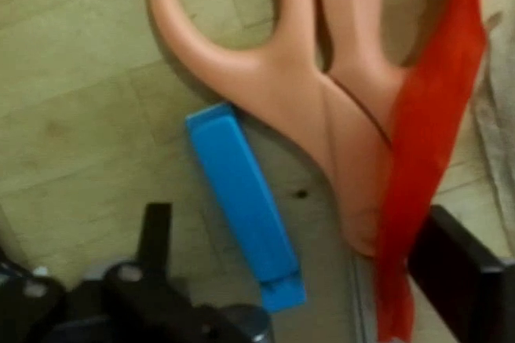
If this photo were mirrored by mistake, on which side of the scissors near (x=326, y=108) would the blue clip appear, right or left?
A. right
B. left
A
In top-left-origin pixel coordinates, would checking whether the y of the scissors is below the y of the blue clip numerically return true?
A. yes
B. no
A
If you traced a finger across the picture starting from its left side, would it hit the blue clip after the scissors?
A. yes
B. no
B
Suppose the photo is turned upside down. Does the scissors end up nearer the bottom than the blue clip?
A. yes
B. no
A
